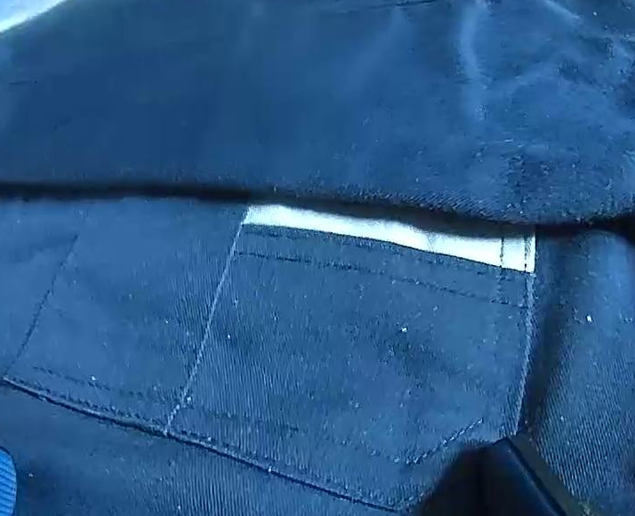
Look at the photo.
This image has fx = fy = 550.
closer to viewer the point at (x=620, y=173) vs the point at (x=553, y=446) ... point at (x=553, y=446)
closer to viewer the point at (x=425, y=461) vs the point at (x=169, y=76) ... point at (x=425, y=461)
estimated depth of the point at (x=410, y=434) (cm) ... 11
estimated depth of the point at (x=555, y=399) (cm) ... 11
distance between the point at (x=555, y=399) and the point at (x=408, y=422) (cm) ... 3
